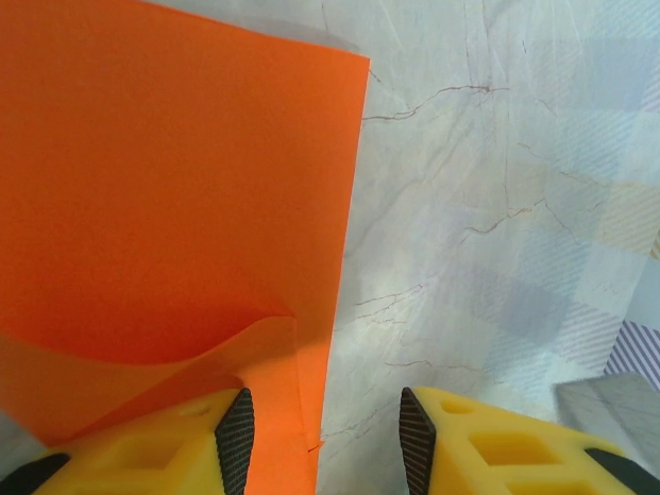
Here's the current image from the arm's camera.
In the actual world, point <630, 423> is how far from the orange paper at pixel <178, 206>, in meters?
~0.121 meters.
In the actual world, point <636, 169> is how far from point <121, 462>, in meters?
~0.358 meters.
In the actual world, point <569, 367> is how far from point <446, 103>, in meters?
~0.332 meters.
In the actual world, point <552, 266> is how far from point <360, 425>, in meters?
~0.153 meters.
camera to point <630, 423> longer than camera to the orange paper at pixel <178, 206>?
Yes.
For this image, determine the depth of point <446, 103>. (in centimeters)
~11.3 centimeters.
